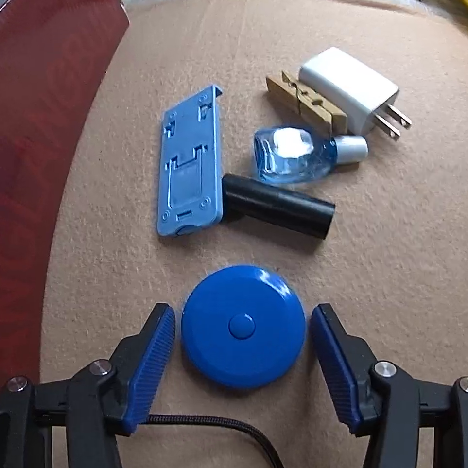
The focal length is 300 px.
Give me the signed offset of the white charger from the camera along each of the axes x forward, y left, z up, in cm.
(13.0, -6.1, 7.0)

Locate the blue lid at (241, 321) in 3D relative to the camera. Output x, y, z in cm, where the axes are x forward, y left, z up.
(11.0, 0.0, -3.4)

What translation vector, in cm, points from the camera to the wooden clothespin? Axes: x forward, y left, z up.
(13.0, -3.5, 5.7)

